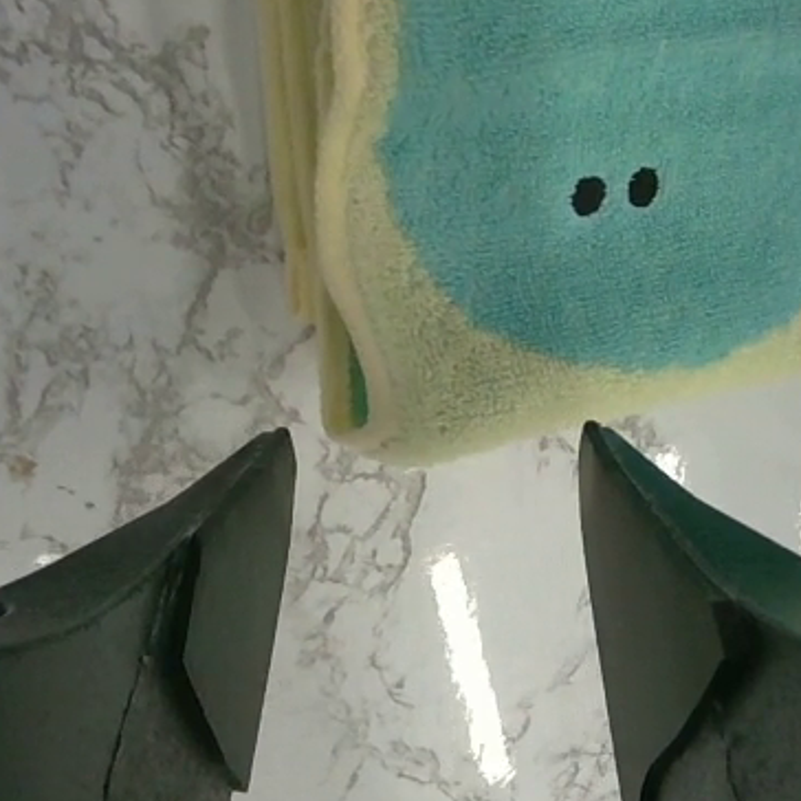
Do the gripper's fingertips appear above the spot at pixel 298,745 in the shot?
Yes.
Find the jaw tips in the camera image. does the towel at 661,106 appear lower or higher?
Higher.
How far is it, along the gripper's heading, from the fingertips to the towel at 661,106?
About 6.8 centimetres.
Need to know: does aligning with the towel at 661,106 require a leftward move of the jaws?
No.
